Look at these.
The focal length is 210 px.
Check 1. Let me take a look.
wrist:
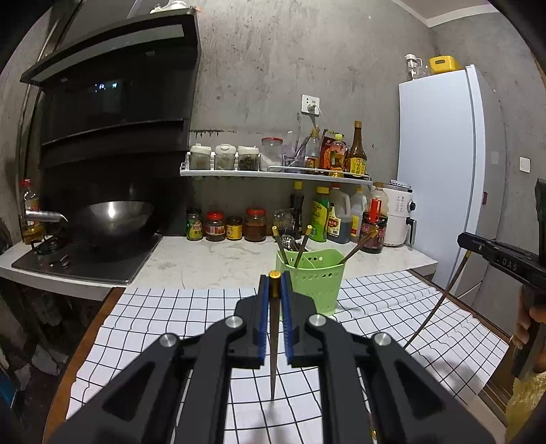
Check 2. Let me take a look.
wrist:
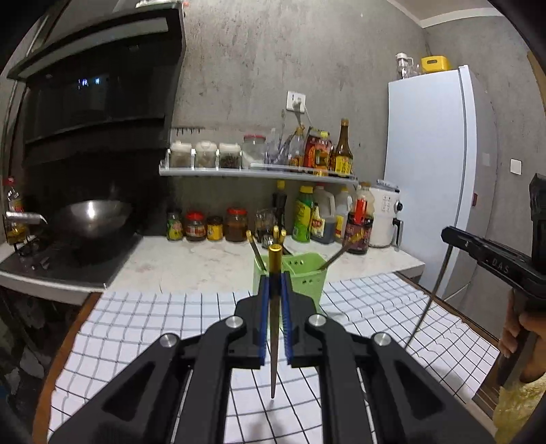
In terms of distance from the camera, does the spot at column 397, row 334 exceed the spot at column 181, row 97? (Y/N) N
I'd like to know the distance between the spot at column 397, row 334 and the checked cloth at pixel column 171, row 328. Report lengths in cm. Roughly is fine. 48cm or so.
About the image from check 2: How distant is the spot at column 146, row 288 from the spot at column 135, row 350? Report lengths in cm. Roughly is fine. Around 22cm, point to point.
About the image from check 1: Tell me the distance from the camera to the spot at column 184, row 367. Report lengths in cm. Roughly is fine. That's 6cm.
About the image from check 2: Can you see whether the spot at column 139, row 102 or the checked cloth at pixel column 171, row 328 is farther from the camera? My answer is the spot at column 139, row 102.
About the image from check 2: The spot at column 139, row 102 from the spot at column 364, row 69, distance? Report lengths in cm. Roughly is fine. Roughly 111cm.
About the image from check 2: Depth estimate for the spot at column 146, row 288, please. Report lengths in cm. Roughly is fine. Approximately 46cm.
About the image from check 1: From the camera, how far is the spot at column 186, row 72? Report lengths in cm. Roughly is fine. It's roughly 61cm from the lens.
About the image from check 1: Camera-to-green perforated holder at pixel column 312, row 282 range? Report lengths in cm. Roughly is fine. The camera is 40cm from the green perforated holder at pixel column 312, row 282.
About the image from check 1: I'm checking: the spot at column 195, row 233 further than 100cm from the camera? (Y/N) N
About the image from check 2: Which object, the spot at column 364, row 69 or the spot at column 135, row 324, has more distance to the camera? That would be the spot at column 364, row 69.
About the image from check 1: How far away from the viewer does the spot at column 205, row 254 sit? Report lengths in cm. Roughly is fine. The depth is 72cm.
